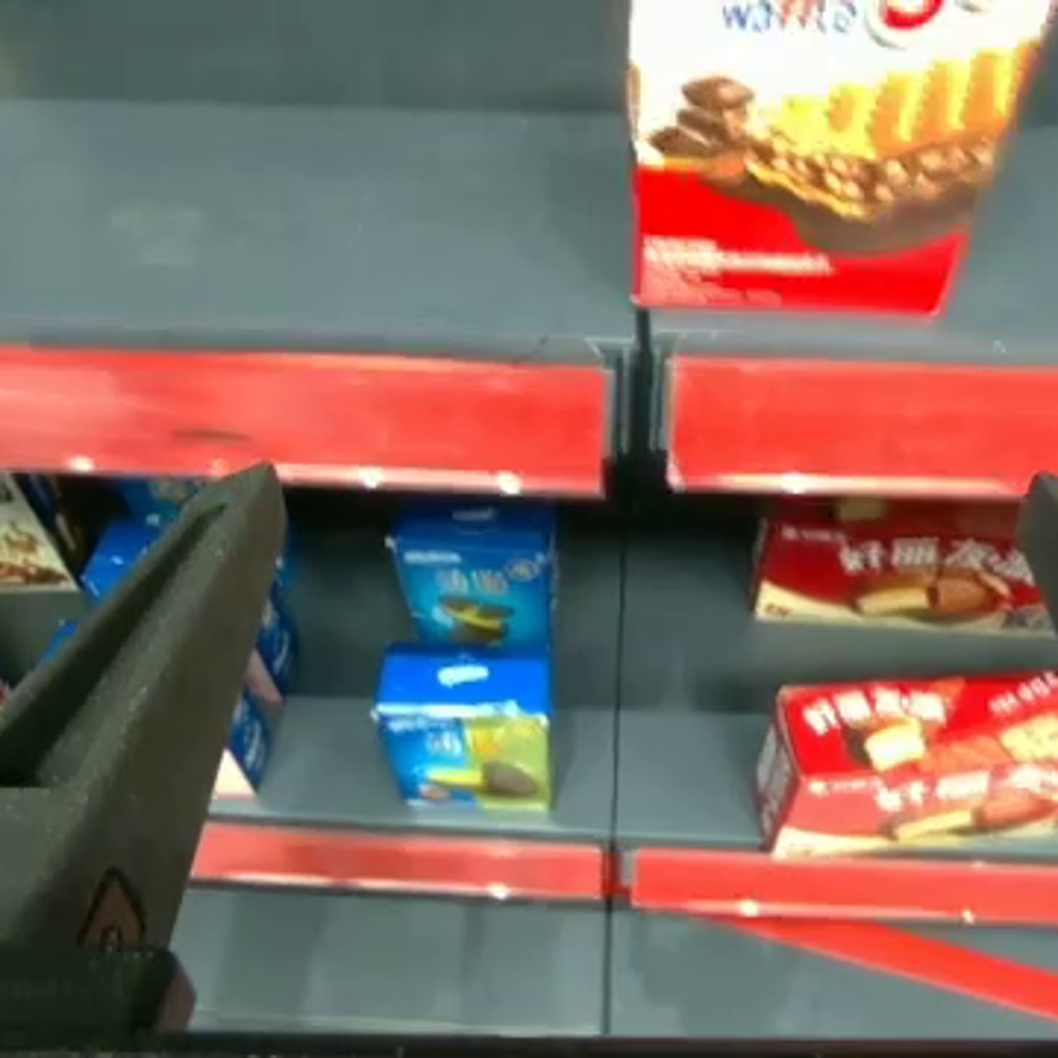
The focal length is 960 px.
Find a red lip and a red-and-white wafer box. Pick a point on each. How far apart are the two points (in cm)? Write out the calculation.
Red lip: pixel (124, 398), depth ≈ 30.1 cm
Red-and-white wafer box: pixel (821, 148), depth ≈ 25.1 cm
Difference in the image plane ≈ 21.6 cm
Depth difference = 30.1 − 25.1 = 5.0 cm
Total distance = √(difference in the image plane² + depth difference²) = √(21.6² + 5.0²) = 22.2 cm
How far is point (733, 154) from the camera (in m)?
0.254
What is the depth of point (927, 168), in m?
0.254
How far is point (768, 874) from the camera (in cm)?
58.9
